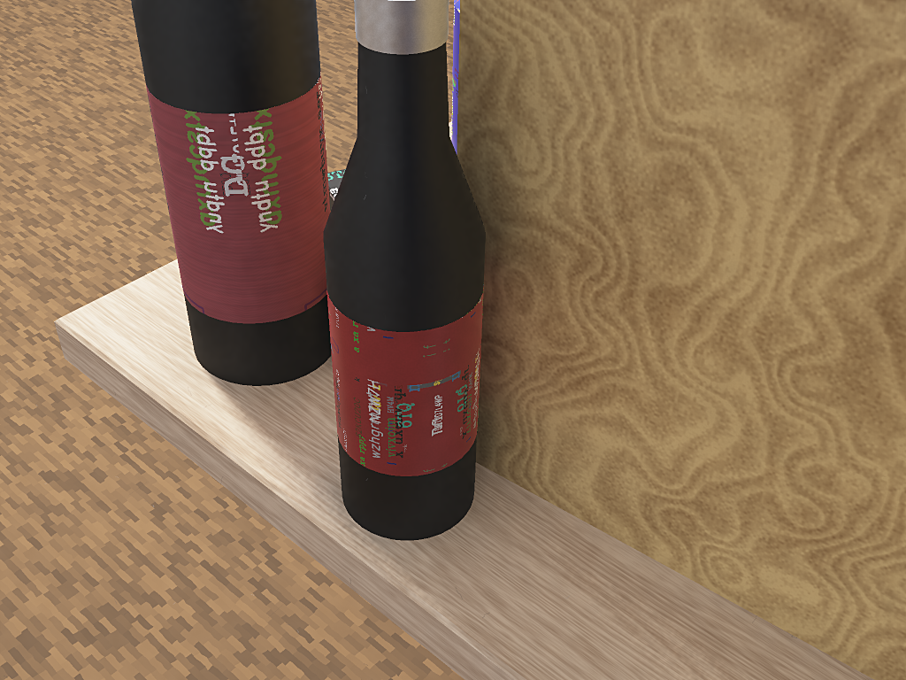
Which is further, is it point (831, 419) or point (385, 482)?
point (385, 482)

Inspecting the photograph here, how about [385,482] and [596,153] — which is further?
[385,482]

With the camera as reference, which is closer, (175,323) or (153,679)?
(175,323)

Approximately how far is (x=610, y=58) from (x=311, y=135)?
0.171m

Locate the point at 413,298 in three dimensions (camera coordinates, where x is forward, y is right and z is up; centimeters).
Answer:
(36.7, -1.4, 1.4)

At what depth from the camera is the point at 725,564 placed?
1.369ft

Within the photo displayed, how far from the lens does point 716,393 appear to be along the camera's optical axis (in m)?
0.375

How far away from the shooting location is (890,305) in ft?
1.036

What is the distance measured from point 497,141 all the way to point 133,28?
2.554 meters

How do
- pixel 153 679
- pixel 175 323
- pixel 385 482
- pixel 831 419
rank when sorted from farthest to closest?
pixel 153 679 > pixel 175 323 > pixel 385 482 > pixel 831 419

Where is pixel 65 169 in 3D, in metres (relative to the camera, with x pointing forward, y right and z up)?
(2.121, -0.789, 0.347)

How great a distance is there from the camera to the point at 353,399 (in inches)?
16.02

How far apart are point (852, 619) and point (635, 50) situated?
0.740 feet

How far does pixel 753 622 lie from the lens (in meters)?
0.419

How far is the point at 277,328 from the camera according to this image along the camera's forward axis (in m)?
0.504

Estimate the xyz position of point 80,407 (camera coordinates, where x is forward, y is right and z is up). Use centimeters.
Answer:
(157.3, -56.2, -10.2)

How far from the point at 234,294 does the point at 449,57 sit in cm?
219.8

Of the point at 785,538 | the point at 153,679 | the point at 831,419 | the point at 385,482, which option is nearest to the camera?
the point at 831,419

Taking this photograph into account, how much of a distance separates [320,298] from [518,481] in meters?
0.133

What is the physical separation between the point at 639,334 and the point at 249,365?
0.216 metres

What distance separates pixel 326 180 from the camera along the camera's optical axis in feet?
1.611

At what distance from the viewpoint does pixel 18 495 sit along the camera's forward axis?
143.4 cm

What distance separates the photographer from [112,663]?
48.50 inches
